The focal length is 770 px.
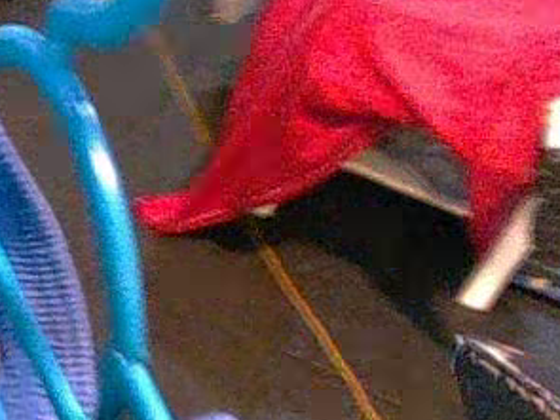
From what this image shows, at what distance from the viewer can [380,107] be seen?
1138 millimetres

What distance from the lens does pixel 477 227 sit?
1.183m

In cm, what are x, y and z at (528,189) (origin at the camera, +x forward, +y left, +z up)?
(114.4, -34.1, 2.7)

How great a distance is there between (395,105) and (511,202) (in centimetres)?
21.4

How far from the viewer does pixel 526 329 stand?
1.462 metres

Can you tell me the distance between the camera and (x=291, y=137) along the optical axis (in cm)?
118.5

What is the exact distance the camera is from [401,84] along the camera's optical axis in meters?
1.136

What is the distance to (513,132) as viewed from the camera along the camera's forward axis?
113.2 cm

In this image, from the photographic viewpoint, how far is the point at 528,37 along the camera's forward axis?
1233 mm

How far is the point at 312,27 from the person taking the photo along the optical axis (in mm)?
1192

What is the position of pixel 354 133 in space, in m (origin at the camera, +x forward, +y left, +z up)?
(1.173, -0.104, 0.111)

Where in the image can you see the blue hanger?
[93,192]
